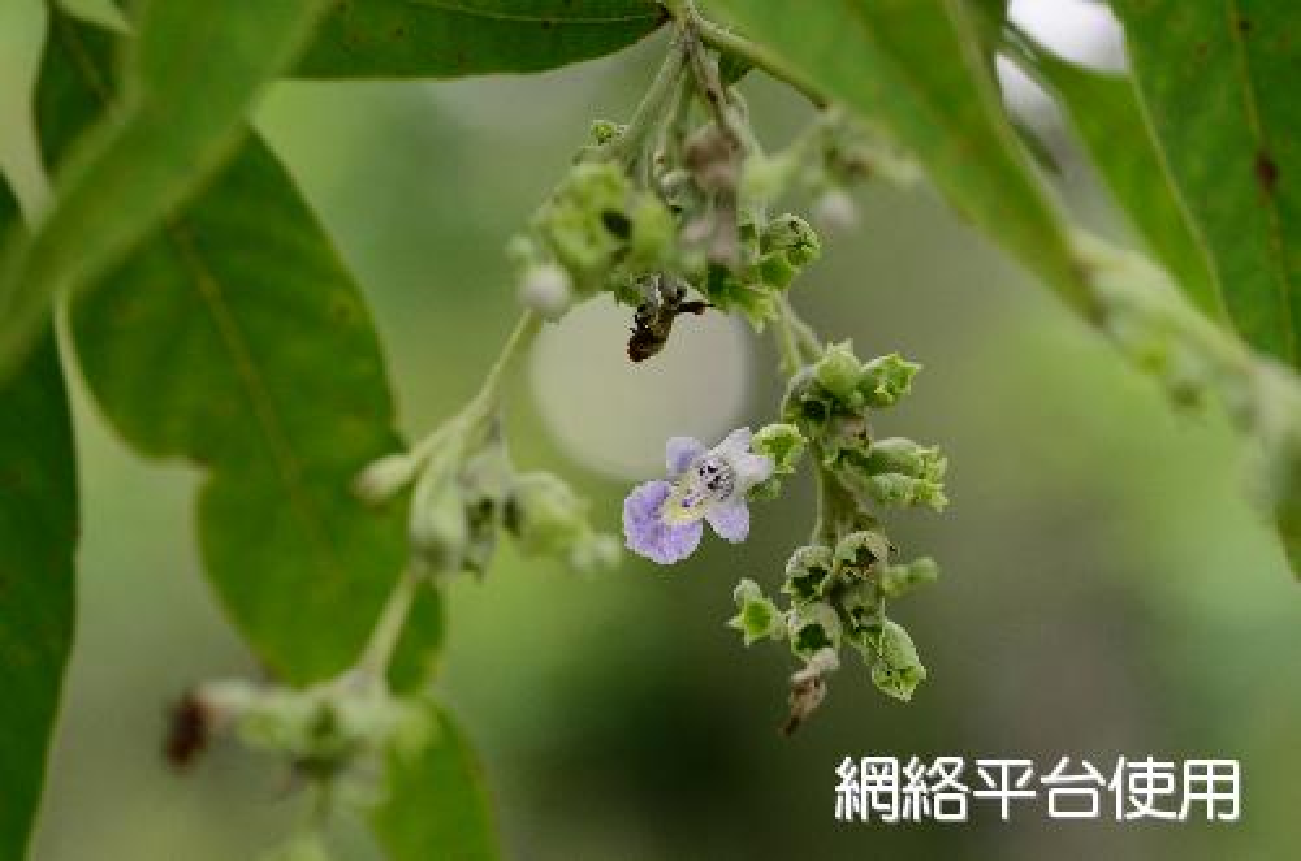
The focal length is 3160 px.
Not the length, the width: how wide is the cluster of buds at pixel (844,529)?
About 0.5 inches
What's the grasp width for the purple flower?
About 0.3 inches
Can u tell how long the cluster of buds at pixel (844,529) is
About 1.0 inches
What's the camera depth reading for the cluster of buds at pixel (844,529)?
About 8.1 inches
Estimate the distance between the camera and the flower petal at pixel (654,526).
About 8.4 inches
